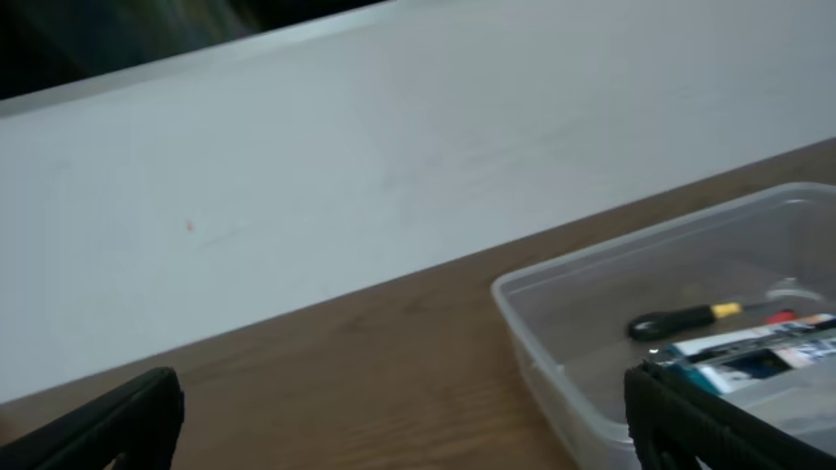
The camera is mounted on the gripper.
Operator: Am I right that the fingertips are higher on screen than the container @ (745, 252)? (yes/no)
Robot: no
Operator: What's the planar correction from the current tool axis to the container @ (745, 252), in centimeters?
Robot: right: 31.8 centimeters; down: 12.4 centimeters
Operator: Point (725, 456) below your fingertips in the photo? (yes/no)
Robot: yes
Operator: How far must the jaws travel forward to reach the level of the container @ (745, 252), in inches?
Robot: 11.5 inches
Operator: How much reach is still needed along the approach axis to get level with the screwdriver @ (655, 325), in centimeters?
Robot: 24.1 centimeters
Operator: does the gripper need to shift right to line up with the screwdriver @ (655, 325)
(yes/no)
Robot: yes
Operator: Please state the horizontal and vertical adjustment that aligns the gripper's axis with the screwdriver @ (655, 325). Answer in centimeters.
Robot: right: 21.6 centimeters; down: 17.3 centimeters
